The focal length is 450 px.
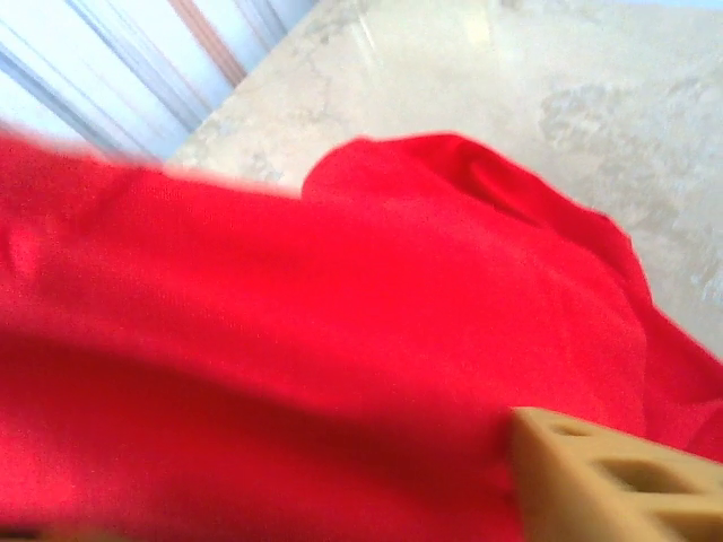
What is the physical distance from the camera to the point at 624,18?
44.5 cm

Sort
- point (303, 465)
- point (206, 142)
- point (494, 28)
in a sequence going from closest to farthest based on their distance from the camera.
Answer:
1. point (303, 465)
2. point (494, 28)
3. point (206, 142)

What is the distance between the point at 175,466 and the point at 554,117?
1.451ft

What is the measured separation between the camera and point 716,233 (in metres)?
0.316

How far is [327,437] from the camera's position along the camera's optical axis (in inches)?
3.57

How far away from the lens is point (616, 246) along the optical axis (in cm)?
31.6

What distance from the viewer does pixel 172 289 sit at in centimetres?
9.9

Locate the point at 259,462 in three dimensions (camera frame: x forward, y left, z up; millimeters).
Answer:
(85, 19, -37)

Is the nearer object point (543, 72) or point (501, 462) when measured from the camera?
point (501, 462)

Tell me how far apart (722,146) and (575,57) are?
16.9 centimetres

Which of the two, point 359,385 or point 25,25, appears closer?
point 359,385

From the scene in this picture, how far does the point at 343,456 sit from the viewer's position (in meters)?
0.091

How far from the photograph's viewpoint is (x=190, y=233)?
0.369 feet

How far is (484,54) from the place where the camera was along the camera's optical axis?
500 millimetres

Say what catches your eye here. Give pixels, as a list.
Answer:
- t-shirt (339,316)

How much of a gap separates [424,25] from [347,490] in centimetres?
60.7

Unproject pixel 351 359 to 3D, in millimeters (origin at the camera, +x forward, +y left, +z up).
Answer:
(99, 2, -20)
